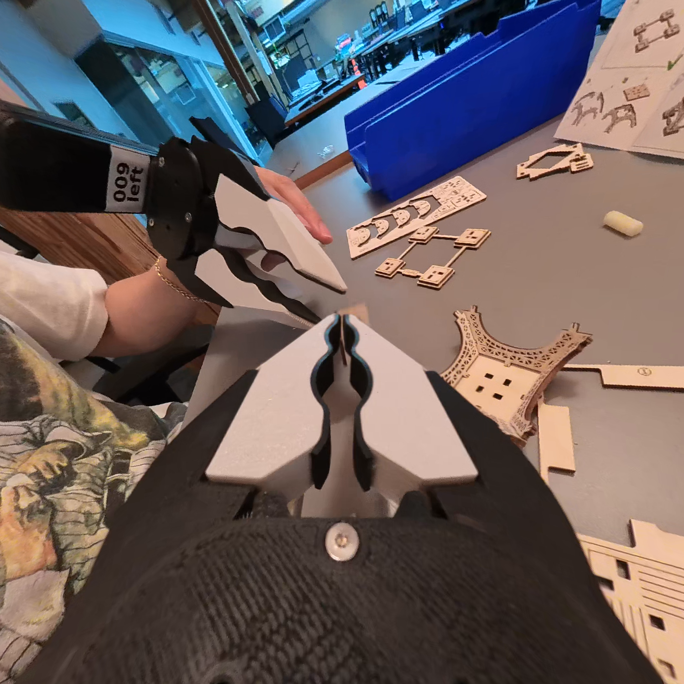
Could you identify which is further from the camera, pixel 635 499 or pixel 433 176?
pixel 433 176

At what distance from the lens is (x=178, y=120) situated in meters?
4.635

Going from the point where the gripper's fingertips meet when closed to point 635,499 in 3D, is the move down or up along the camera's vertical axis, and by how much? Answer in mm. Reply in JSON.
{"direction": "down", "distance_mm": 79}

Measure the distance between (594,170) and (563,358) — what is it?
246 millimetres

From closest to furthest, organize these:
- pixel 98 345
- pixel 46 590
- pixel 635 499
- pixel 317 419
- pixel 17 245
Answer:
pixel 317 419, pixel 635 499, pixel 46 590, pixel 98 345, pixel 17 245

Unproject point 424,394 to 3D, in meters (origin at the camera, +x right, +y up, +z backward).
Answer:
(0.025, -0.016, -0.085)

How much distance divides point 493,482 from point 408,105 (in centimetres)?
42.0

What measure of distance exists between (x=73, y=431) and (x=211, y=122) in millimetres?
1438

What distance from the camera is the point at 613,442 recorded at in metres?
0.134

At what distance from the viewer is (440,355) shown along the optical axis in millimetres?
209

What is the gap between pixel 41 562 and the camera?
0.639ft

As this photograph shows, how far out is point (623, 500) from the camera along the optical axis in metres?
0.120

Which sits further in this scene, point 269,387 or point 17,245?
point 17,245

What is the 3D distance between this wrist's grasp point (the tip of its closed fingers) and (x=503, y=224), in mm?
223

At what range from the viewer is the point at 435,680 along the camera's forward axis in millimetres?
37

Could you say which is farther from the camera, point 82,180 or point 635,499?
point 82,180

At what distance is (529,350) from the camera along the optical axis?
0.165 m

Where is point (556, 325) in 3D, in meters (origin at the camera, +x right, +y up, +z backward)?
(0.138, 0.011, -0.184)

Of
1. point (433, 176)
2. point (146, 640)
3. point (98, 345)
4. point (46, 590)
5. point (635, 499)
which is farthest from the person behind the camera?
point (433, 176)

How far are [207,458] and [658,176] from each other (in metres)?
0.366

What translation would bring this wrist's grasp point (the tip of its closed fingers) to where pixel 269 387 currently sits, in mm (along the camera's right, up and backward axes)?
(-22, -28, 65)

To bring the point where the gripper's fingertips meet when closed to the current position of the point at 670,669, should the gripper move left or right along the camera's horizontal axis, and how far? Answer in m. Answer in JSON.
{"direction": "right", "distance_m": 0.102}

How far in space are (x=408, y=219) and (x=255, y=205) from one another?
25.4 centimetres

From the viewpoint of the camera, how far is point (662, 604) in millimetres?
97

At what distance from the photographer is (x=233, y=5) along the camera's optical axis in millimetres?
4513

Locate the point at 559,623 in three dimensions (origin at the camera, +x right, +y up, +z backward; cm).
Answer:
(3.1, -4.0, -4.1)

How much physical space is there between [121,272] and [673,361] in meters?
0.980
